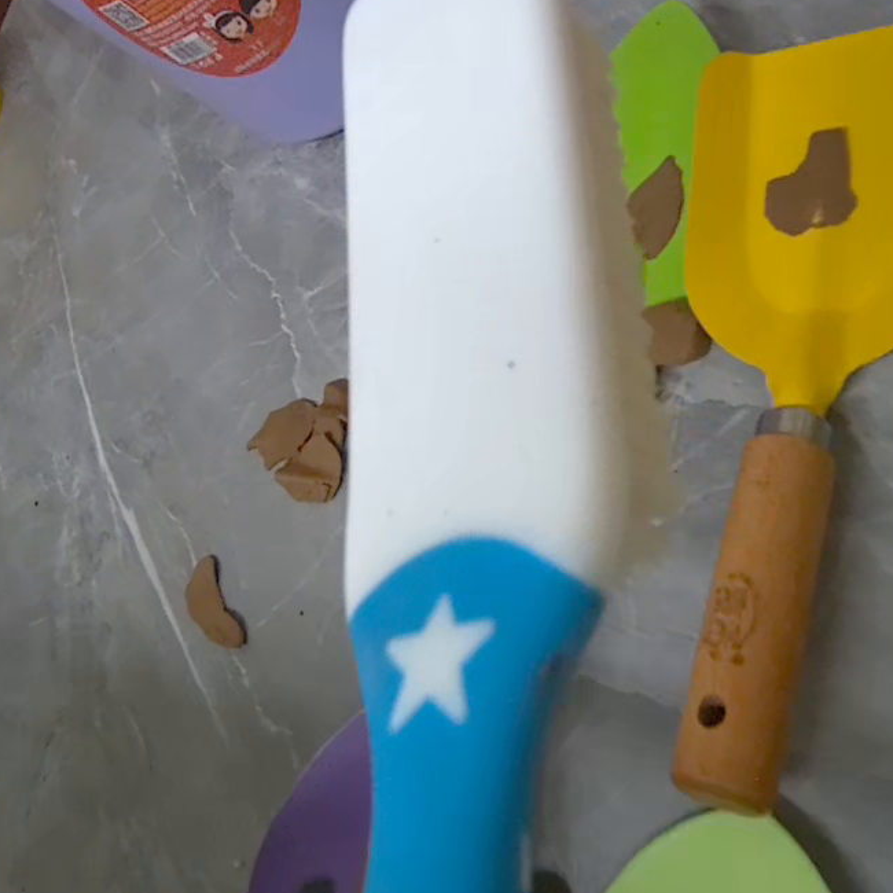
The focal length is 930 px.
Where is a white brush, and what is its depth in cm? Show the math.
Location: (511, 485)
Opposite edges: (347, 564), (621, 571)
Apparent size = sqrt((621 - 347)^2 + (571 - 564)^2) = 274 px
Real size ≈ 3.0 cm
Depth = focal length * real size / apparent size = 930 * 3.0 / 274 = 10.2 cm
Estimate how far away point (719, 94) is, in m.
0.26
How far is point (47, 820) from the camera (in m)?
0.36
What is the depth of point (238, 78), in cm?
36.4
